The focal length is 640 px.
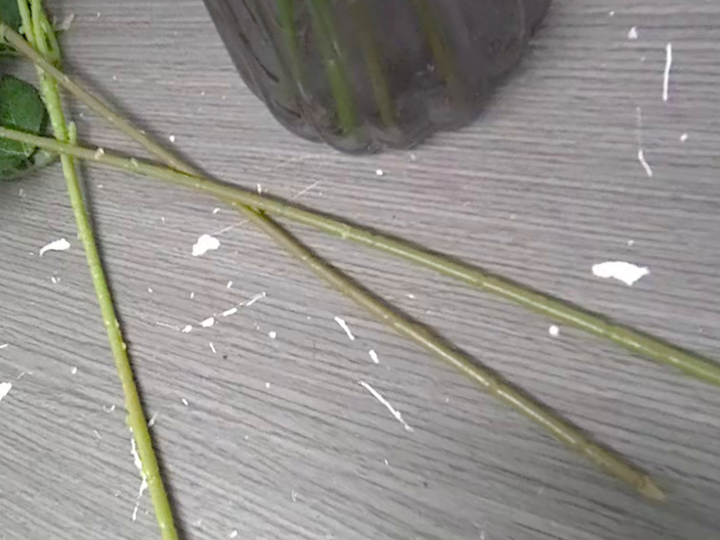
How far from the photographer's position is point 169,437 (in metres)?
0.210

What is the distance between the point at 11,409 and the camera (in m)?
0.238

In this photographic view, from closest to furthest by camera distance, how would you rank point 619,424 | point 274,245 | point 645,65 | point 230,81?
point 619,424 < point 645,65 < point 274,245 < point 230,81

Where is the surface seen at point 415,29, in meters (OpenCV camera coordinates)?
(0.013, -0.059, 0.177)

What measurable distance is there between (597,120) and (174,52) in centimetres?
17.0

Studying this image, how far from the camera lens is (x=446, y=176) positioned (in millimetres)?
207

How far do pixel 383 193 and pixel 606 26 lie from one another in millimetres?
80

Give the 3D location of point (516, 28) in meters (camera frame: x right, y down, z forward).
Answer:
(0.044, -0.064, 0.196)

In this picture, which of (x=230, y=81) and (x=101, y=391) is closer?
(x=101, y=391)

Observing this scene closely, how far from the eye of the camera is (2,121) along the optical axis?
0.951 feet

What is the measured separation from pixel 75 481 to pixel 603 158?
0.663 feet

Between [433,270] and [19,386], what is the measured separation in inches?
6.70

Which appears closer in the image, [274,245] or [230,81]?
[274,245]

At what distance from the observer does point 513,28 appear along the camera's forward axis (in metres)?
0.195

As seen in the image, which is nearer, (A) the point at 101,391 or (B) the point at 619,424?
(B) the point at 619,424

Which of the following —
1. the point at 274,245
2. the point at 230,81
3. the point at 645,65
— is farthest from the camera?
the point at 230,81

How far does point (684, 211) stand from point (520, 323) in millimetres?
50

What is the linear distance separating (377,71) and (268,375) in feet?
0.306

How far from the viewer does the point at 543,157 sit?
199 millimetres

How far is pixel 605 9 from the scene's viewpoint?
0.208 metres

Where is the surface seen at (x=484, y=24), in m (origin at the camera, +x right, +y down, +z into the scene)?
(0.033, -0.062, 0.186)

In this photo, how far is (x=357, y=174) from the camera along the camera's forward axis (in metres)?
0.219

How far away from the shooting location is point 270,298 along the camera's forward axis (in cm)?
21.5
